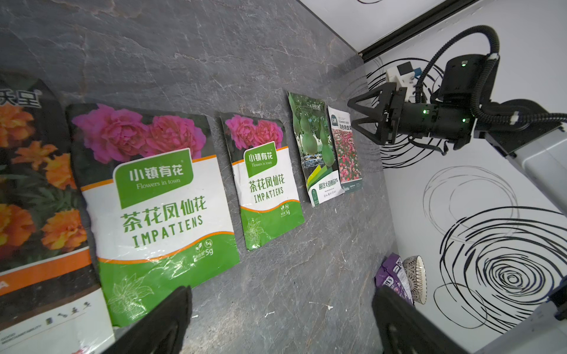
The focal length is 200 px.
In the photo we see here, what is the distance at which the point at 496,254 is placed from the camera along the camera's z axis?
1.694ft

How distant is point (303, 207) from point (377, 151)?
419 mm

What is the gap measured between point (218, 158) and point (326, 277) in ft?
0.816

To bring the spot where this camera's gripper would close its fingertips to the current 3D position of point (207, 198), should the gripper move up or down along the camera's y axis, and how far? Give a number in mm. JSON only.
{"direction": "up", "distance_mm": 32}

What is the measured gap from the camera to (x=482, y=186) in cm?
52.2

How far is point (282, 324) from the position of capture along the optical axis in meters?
0.244

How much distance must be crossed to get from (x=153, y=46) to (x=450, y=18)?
28.89 inches

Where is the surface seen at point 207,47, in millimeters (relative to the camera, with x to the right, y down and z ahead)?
(-82, -138, 221)

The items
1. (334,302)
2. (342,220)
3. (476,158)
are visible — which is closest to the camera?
(334,302)

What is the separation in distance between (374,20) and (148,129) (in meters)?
0.631

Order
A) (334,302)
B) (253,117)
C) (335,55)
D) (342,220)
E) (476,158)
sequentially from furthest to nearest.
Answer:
(476,158)
(335,55)
(342,220)
(334,302)
(253,117)

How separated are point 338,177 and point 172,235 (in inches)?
12.14

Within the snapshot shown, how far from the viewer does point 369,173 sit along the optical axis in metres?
0.532

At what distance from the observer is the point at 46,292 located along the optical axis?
0.114 meters

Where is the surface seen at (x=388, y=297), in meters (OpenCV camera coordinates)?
(0.044, 0.045, 0.081)

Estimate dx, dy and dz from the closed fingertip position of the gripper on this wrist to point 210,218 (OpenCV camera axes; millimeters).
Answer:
(-69, -15, 98)

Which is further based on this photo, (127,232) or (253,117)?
(253,117)

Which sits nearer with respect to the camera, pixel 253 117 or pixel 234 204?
pixel 234 204

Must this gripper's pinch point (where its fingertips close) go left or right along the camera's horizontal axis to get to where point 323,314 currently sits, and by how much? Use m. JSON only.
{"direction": "right", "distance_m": 0.065}

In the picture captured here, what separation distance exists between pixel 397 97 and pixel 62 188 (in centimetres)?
45.2

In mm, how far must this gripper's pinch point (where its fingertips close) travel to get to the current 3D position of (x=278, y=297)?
173

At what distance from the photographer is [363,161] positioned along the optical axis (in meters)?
0.513

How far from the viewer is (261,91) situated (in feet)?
0.899

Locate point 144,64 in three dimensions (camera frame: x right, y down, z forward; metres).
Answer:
(-0.119, -0.094, 0.172)

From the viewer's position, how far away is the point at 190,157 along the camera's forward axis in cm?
18.6

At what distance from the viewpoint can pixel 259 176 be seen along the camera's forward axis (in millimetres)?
243

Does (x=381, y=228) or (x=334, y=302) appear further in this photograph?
(x=381, y=228)
